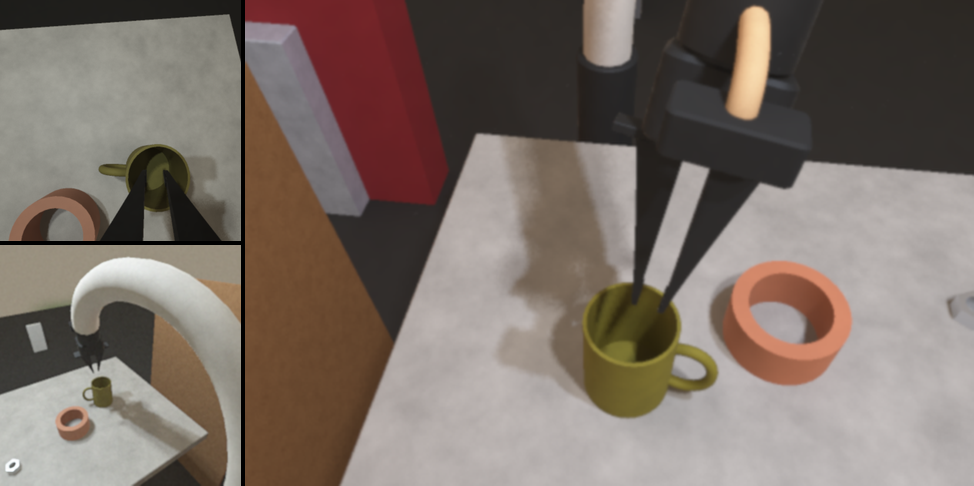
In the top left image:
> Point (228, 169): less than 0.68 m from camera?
yes
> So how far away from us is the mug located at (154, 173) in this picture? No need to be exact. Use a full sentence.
From the lens, the mug located at (154, 173) is about 0.28 m away.
